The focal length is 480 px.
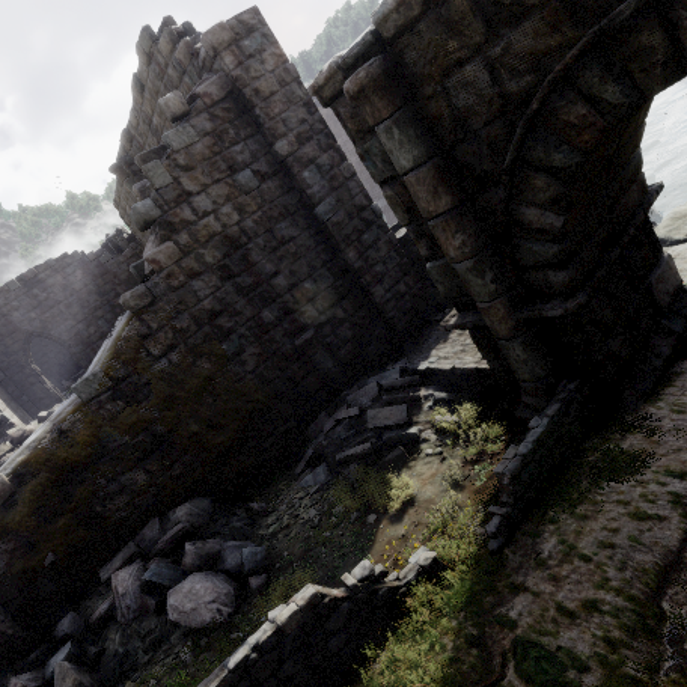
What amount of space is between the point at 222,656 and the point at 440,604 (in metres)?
2.99

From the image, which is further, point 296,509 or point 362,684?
point 296,509

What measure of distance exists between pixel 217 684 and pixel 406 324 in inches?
317

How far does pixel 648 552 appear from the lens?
411cm

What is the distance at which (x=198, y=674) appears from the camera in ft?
19.5

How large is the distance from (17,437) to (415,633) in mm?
18327

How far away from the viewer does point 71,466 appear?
831 centimetres

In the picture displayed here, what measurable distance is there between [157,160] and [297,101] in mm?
3034

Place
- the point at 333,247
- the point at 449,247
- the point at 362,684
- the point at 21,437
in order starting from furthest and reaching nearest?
the point at 21,437, the point at 333,247, the point at 449,247, the point at 362,684

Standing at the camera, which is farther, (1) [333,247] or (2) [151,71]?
(2) [151,71]

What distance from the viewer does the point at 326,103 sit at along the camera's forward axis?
20.4 ft

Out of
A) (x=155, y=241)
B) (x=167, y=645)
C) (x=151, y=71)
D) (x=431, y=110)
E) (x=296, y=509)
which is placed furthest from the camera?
(x=151, y=71)

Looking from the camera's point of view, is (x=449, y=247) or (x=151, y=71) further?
(x=151, y=71)

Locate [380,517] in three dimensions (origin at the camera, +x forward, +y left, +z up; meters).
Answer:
(6.92, -0.55, -2.50)

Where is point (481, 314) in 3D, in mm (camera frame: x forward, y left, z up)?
(6416, -1883, 401)

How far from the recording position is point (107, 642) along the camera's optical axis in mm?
7027

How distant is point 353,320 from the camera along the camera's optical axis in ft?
35.5

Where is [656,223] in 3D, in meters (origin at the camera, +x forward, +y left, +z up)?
(13.78, -9.35, 3.58)

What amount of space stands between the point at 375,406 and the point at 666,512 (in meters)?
5.38

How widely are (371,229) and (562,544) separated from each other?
303 inches

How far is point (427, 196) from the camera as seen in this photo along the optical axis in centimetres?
573

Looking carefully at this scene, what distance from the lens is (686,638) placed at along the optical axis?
11.1 feet

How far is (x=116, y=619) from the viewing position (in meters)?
7.07
